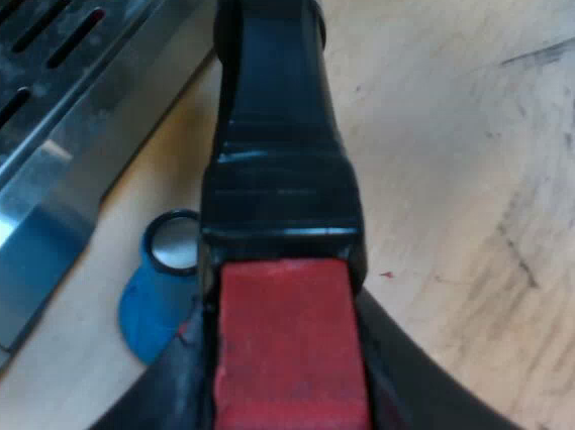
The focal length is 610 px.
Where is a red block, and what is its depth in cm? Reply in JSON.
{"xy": [290, 366], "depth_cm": 8.2}
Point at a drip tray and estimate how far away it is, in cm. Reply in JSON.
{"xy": [64, 46], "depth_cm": 24.4}
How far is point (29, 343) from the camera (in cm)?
23.9
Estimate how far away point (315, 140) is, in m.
0.106
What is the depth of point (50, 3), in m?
0.253
